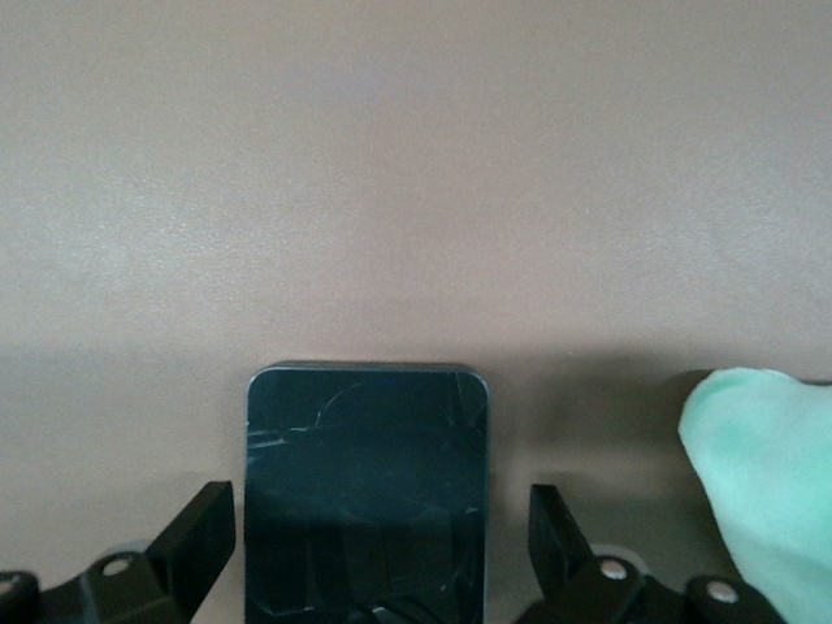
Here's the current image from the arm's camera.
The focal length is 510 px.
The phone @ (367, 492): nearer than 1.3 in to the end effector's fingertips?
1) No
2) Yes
2
